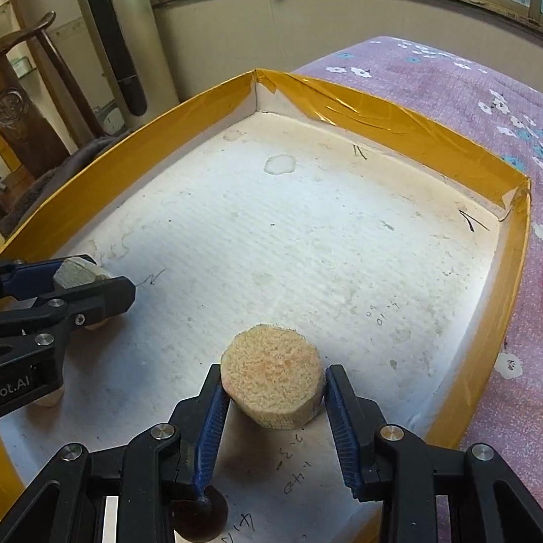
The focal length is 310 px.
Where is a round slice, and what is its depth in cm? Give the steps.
Location: (274, 382)
Edges: (221, 376), (324, 376)
Size in pixels = 324 - 221 = 103 px
Physical size ~ 3.5 cm
Depth = focal length * physical size / size in pixels = 310 * 3.5 / 103 = 10.5 cm
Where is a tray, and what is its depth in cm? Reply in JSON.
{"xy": [500, 303], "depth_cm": 10.9}
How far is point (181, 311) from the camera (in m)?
0.153
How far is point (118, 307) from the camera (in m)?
0.139
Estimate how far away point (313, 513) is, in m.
0.103
